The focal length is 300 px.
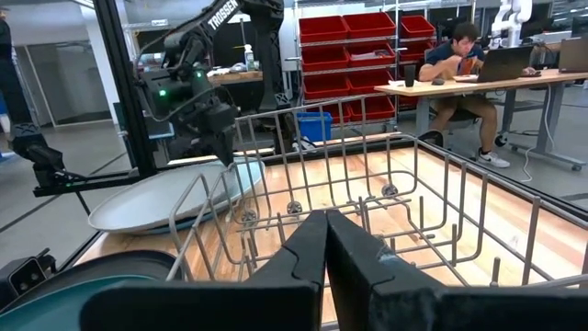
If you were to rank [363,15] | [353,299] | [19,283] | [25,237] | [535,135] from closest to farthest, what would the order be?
1. [353,299]
2. [19,283]
3. [25,237]
4. [535,135]
5. [363,15]

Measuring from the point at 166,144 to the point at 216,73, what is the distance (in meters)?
0.759

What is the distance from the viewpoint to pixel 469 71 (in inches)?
105.55

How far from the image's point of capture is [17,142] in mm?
689

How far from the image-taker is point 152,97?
0.513 meters

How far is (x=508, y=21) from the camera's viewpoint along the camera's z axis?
2.839 m

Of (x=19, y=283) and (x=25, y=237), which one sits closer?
(x=19, y=283)

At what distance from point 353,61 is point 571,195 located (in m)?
2.425

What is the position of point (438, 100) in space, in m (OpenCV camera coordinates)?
(1.206, -0.553, 2.499)

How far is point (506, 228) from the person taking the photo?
1.378ft

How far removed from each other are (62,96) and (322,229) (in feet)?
18.384

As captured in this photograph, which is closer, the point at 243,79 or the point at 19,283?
the point at 19,283

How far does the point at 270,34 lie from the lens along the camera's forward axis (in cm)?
71.1

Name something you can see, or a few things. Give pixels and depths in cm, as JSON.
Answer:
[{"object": "person", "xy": [457, 69], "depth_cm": 266.6}]

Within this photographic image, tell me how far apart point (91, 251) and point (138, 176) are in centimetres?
32.0

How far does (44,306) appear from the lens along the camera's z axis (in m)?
0.286

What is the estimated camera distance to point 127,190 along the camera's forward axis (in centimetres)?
62.3

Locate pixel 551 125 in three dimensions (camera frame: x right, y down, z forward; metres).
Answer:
(2.278, -0.363, 2.625)
